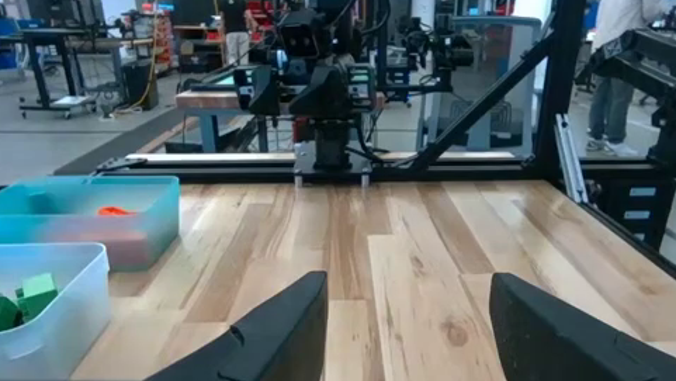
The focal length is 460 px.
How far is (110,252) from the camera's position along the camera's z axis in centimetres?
47.6

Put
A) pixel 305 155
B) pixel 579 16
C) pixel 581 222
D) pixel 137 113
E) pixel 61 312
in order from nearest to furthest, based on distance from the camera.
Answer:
1. pixel 61 312
2. pixel 581 222
3. pixel 579 16
4. pixel 305 155
5. pixel 137 113

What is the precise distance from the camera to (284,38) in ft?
1.823

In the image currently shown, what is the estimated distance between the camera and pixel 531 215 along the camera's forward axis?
0.596 metres

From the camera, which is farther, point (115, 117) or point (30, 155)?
point (115, 117)

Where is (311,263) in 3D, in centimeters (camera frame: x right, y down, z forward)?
(-2.8, 7.9, 49.1)

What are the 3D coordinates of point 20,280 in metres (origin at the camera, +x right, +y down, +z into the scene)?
(-0.274, 0.079, 0.410)

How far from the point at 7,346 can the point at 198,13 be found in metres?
4.640

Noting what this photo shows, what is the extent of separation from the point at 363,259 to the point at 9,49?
5853 mm

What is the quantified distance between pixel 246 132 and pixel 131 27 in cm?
256.3

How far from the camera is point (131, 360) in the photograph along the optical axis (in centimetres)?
35.4

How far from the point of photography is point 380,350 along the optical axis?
0.352 meters

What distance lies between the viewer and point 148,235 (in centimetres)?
48.3

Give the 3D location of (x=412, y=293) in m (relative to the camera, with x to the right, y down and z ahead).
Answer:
(0.072, 0.099, 0.430)

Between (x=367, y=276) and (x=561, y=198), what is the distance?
14.24 inches

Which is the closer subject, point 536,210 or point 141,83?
point 536,210

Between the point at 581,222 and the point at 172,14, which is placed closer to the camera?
the point at 581,222

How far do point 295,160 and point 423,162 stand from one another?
0.213m

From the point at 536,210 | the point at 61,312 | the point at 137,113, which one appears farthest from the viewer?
the point at 137,113

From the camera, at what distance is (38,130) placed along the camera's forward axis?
14.361 feet

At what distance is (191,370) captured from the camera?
2.41 inches

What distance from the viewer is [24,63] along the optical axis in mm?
5138

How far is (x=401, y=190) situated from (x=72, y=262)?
1.469ft
